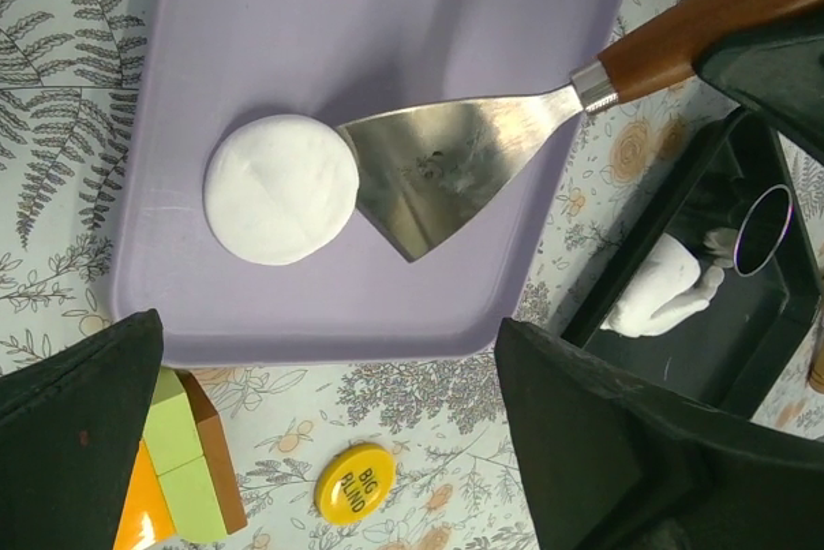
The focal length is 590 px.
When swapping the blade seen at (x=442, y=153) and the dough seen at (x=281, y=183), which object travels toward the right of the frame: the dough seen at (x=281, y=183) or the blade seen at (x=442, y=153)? the dough
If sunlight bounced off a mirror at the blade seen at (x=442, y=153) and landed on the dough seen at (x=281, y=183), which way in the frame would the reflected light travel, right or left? left
